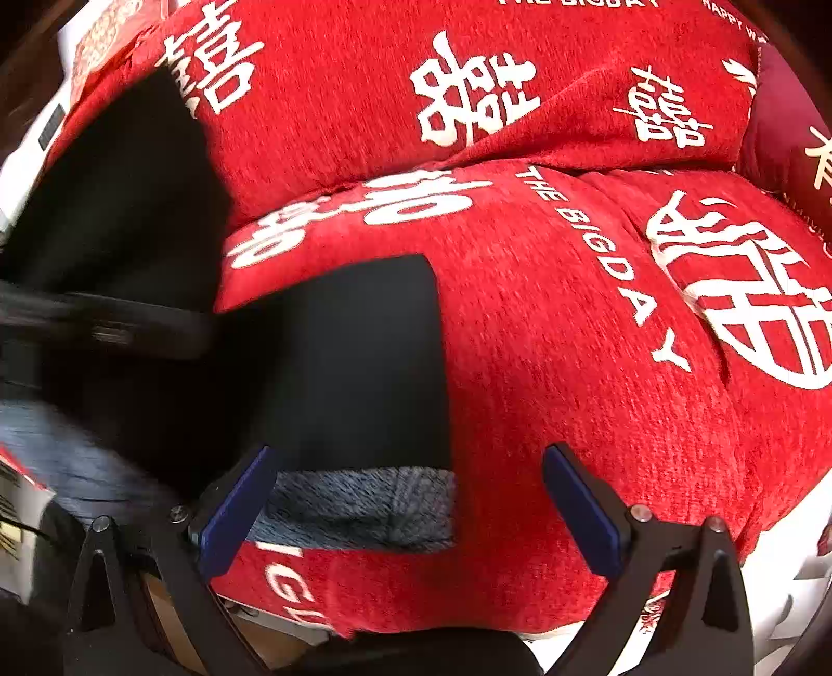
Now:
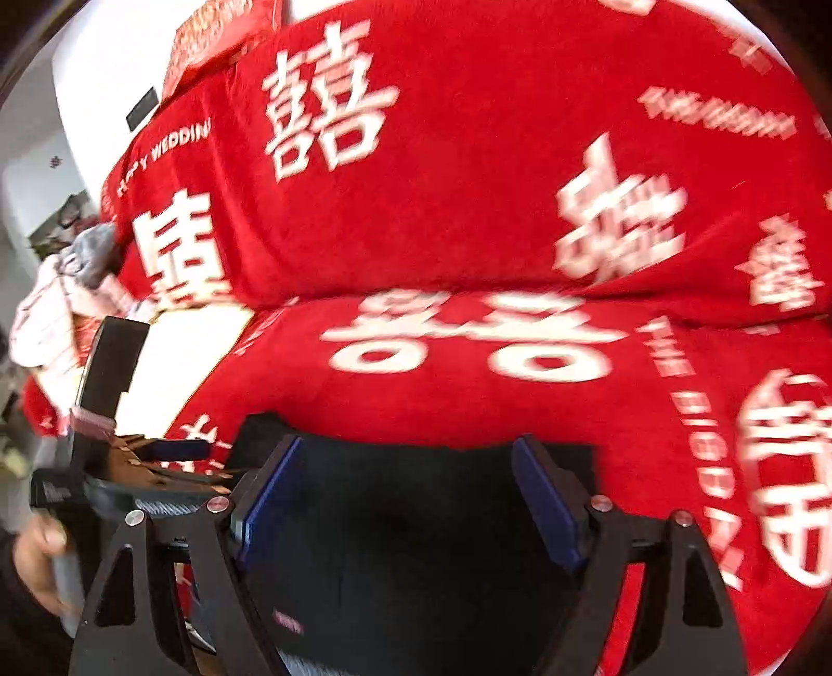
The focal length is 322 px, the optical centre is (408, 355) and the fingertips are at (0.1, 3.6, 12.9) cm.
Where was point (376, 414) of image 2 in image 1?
[261, 284]
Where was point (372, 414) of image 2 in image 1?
[258, 285]
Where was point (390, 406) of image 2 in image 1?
[274, 275]
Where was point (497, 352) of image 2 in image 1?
[368, 214]
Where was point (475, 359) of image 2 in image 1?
[347, 224]
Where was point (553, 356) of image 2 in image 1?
[421, 204]
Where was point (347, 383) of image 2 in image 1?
[242, 273]
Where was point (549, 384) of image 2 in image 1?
[416, 222]
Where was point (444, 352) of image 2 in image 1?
[321, 227]
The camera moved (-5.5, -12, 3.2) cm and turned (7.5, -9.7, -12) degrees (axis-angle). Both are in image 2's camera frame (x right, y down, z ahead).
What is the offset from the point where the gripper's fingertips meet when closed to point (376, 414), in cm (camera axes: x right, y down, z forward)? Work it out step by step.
In image 1: (261, 284)
Lens distortion: too large to triangulate
Depth: about 31.5 cm
Right of the camera = (x - centre x) * depth / focal length = (376 - 408) * 31.5 / 322 = -3.1 cm
Down from the camera = (y - centre y) * depth / focal length = (414 - 355) * 31.5 / 322 = 5.8 cm
Offset = (right, down, depth) - fingertips = (-3.1, 5.8, 31.5) - (0.1, 3.6, 12.9) = (-3.2, 2.2, 18.6) cm
Is that point where the fingertips would close? no
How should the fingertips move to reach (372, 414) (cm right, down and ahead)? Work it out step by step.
In image 1: (258, 285)
Lens distortion: too large to triangulate
Depth: about 31.7 cm
Right of the camera: about -3.6 cm
Down from the camera: about 6.0 cm
Offset = (right, down, depth) - fingertips = (-3.6, 6.0, 31.7) - (0.1, 3.6, 12.9) = (-3.7, 2.4, 18.8) cm
Is that point where the fingertips would close? no
